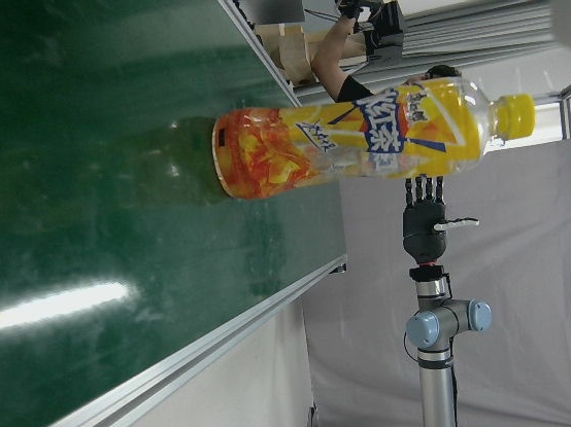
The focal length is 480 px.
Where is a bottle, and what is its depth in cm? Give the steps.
Position in the image: (431, 128)
Opposite edges: (213, 154), (534, 115)
Apparent size = sqrt((534 - 213)^2 + (154 - 115)^2) = 323 px
Actual size: about 22.1 cm
Depth = focal length * actual size / apparent size = 480 * 22.1 / 323 = 32.8 cm
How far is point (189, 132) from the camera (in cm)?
28.7
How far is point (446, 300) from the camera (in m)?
1.179
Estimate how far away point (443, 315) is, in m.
1.104
